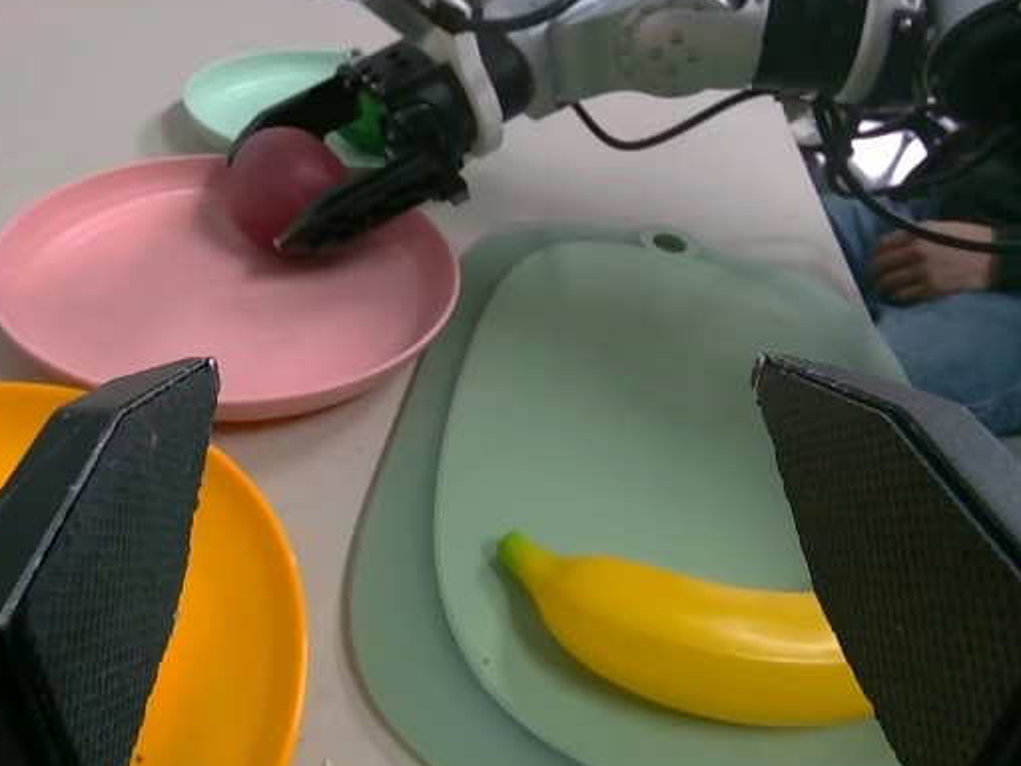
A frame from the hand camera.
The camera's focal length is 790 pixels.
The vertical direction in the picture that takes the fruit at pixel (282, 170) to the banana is down.
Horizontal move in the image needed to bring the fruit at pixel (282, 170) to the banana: right.
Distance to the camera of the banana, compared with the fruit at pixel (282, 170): closer.
